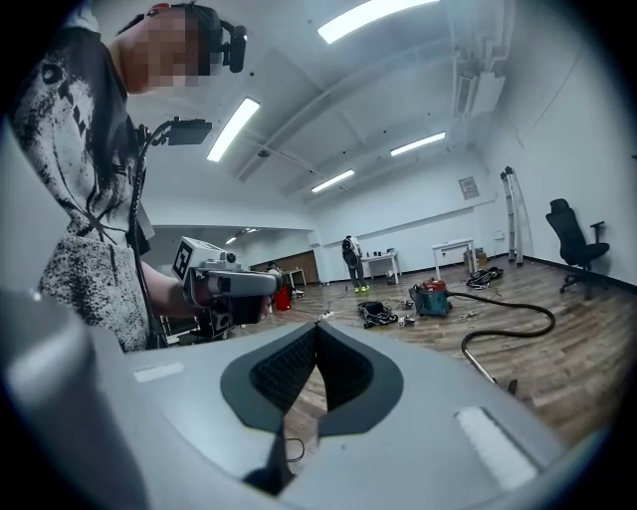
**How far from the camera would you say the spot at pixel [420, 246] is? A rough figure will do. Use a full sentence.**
In camera coordinates, the spot at pixel [420, 246] has a depth of 3.8 m.

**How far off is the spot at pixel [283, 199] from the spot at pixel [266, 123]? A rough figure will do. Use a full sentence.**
Between the spot at pixel [266, 123] and the spot at pixel [283, 199], the distance is 2.5 m.

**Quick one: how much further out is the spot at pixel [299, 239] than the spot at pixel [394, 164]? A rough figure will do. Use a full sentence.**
Taking the spot at pixel [394, 164] as the reference, the spot at pixel [299, 239] is farther away by 2.5 m.

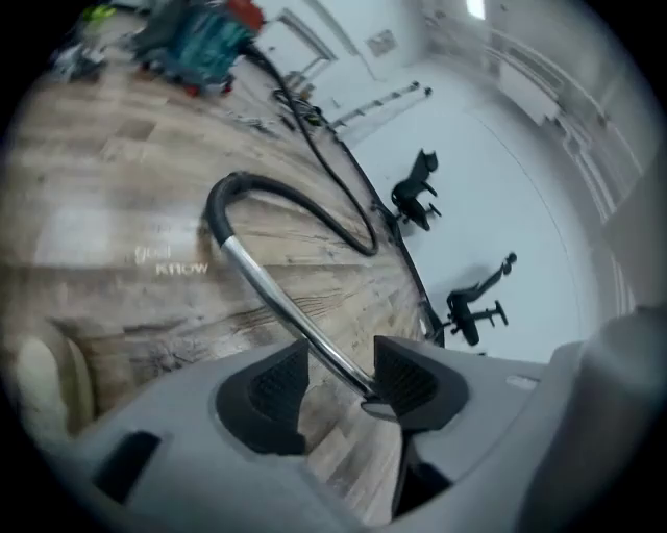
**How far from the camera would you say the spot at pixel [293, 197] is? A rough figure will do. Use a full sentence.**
In camera coordinates, the spot at pixel [293, 197] has a depth of 0.5 m.

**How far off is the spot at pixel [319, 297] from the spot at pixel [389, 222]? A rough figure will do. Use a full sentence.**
Between the spot at pixel [389, 222] and the spot at pixel [319, 297], the distance is 1.8 m.

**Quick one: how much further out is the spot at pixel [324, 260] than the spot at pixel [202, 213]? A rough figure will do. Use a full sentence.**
Taking the spot at pixel [202, 213] as the reference, the spot at pixel [324, 260] is farther away by 0.3 m.

